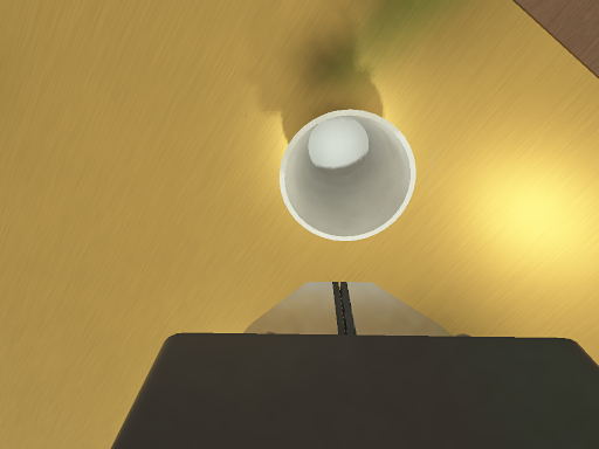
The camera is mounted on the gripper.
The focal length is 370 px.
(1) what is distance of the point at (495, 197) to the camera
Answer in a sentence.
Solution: The point at (495, 197) sits 32.0 centimeters from the camera.
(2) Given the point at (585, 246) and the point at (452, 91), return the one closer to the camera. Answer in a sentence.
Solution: Of the point at (585, 246) and the point at (452, 91), the one in front from the camera's view is the point at (452, 91).
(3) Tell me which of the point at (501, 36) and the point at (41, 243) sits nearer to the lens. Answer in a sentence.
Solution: Checking the point at (501, 36) against the point at (41, 243), the one with less depth is the point at (501, 36).
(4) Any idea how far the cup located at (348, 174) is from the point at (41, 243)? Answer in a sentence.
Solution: Going straight from the cup located at (348, 174) to the point at (41, 243) covers 29.7 centimeters.
